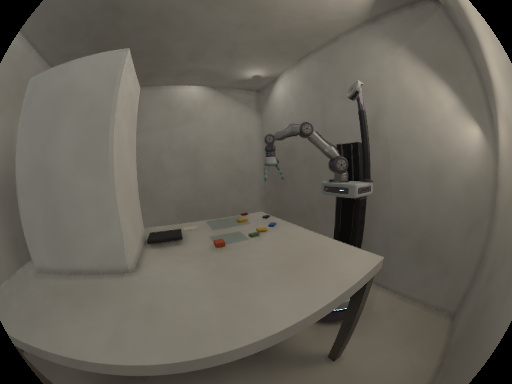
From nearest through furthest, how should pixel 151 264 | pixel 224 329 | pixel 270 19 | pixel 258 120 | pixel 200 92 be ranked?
pixel 224 329 < pixel 151 264 < pixel 270 19 < pixel 200 92 < pixel 258 120

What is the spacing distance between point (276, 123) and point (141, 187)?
2.24 meters

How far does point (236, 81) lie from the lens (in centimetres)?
235.0

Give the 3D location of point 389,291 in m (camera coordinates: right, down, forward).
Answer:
(1.218, 0.908, 1.054)

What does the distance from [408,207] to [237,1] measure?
215.7 centimetres

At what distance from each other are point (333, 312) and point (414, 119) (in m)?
1.51

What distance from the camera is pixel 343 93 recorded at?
136.2cm

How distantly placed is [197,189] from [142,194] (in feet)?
2.83

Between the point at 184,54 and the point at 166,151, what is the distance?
1.39 m

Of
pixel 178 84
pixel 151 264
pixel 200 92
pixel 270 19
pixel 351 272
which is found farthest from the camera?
pixel 200 92

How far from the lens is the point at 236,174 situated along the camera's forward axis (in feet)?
9.20

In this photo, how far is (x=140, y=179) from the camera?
212.6 centimetres

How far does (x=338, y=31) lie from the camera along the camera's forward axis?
3.533ft

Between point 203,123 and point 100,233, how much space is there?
2383 mm

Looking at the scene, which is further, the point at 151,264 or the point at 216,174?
the point at 216,174

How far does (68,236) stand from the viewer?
14.32 inches

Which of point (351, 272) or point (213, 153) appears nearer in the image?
point (351, 272)

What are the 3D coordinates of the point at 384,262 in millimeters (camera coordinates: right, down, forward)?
(1146, 629, 1151)

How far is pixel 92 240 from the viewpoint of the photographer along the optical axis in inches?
16.57

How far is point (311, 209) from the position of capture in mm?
2016

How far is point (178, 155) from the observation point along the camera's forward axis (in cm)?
235.6

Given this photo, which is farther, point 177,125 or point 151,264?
point 177,125

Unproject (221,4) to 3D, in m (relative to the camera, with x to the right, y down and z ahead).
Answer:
(-0.287, -1.561, 0.800)
